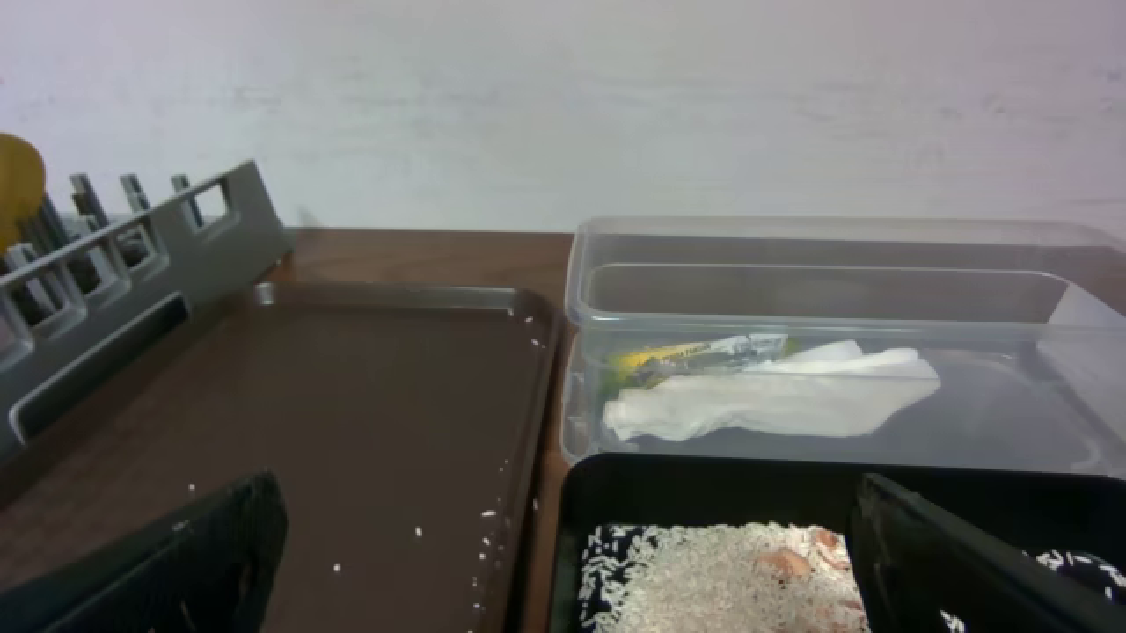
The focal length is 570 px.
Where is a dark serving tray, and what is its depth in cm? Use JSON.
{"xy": [361, 387], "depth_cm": 39.2}
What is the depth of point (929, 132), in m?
0.528
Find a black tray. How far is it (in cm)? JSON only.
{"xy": [1042, 510], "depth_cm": 26.7}
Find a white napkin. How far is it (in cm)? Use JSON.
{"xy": [831, 392], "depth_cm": 33.9}
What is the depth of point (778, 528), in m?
0.282
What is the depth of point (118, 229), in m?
0.403
